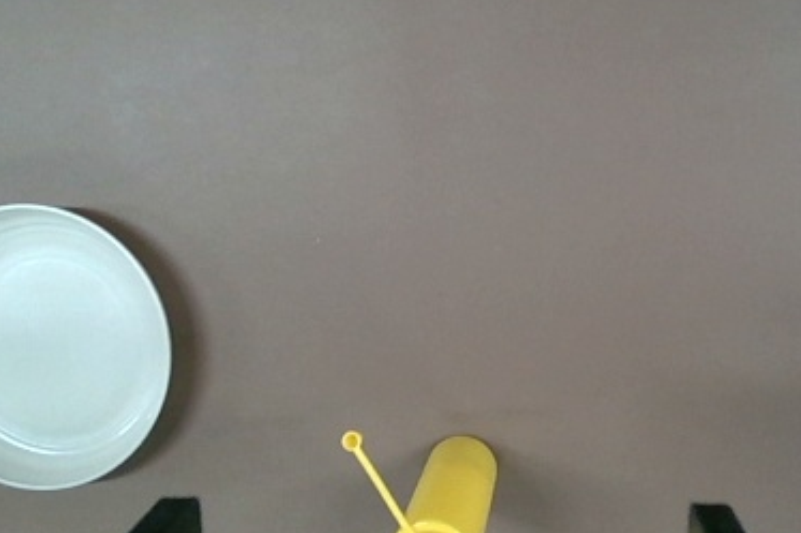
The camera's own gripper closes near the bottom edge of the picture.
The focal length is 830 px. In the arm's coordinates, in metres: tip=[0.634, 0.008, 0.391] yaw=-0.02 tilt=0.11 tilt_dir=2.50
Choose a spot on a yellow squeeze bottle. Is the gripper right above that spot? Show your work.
Yellow squeeze bottle: pixel (437, 512)
Where the gripper would land: (540, 281)
Gap right in the image ≈ -0.050 m
Gap up in the image ≈ -0.109 m
Image right, in the arm's axes = (cos(yaw), sin(yaw)) = (cos(-0.02), sin(-0.02)) = (1.000, -0.020)
Image up, in the arm's axes = (-sin(yaw), cos(yaw)) = (0.020, 1.000)
Move = gap right × image right + gap up × image up = -0.050 × (1.000, -0.020) + (-0.109) × (0.020, 1.000) = (-0.052, -0.108) m
Goal = tip + move = (0.634, 0.008) + (-0.052, -0.108) = (0.582, -0.100) m
Length of the move = √((-0.052)² + (-0.108)²) = 0.120 m
Lined up (within 0.02 m)? 0.120 ≥ 0.02, so no
